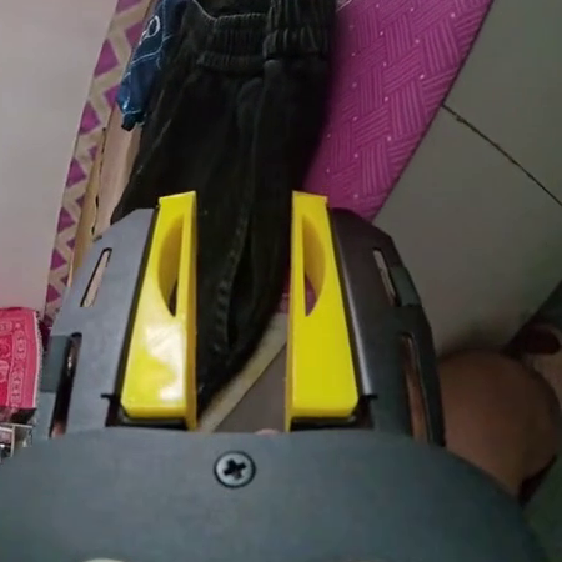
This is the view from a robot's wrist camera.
Give the 3D distance separating the surface at column 94, row 100 and the surface at column 24, row 334. Round it.

approximately 3.5 meters

Is the surface at column 376, row 60 further back in the scene than the surface at column 19, row 206?

no

Judging by depth only, is the surface at column 443, row 30 nearer to the viewer than the surface at column 3, row 78?

yes

Distance between the surface at column 51, row 275 and the surface at column 376, row 60 please
Round it.

approximately 5.3 meters

How far would I have to move to get from the surface at column 19, row 206 to the surface at column 443, row 30 in a straight line? Round it.

approximately 4.8 meters

Which of the surface at column 51, row 275 and the surface at column 94, row 100 is at the front, depth-wise?

the surface at column 94, row 100

does the surface at column 24, row 334 exceed 2 meters in distance from the camera

yes

